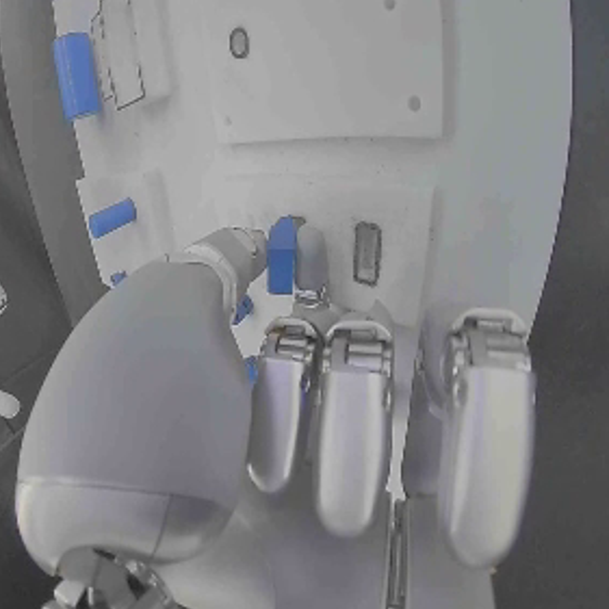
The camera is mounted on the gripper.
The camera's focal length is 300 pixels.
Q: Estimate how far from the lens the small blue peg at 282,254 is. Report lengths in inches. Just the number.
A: 4.9
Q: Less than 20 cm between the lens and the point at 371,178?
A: Yes
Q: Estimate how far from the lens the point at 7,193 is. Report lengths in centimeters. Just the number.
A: 69.5
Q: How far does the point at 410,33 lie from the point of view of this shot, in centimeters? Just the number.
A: 8.9
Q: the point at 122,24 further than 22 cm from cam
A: No
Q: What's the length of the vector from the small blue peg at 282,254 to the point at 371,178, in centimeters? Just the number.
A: 4.8
